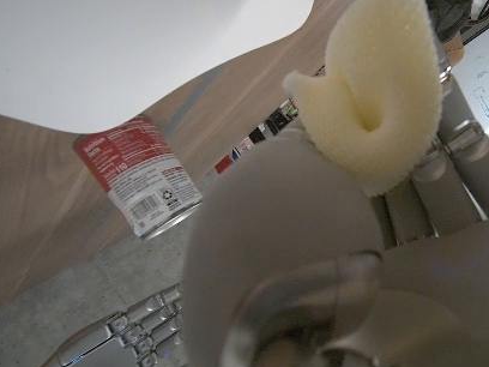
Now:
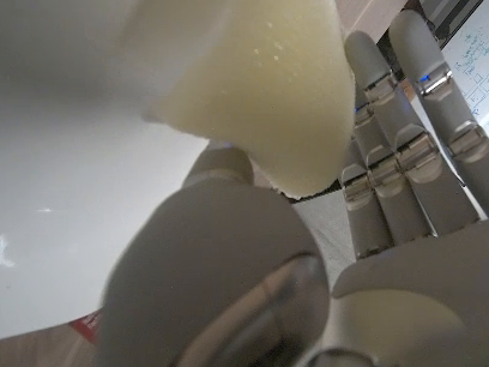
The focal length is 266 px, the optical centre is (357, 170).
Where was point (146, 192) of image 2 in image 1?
[140, 34]
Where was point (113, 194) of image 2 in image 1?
[106, 20]
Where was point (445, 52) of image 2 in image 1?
out of view
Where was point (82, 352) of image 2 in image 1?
[89, 183]
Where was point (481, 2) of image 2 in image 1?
out of view
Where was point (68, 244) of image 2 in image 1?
[65, 52]
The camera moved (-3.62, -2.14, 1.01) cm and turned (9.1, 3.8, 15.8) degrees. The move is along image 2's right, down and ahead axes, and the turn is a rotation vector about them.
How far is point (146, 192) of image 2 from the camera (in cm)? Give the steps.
Match in image 1: (140, 34)
Lens distortion: small, but non-square pixels can throw off triangulation
Depth ~ 14.6 cm
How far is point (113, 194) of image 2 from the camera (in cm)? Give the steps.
Match in image 1: (106, 20)
Lens distortion: small, but non-square pixels can throw off triangulation
Depth ~ 12.7 cm
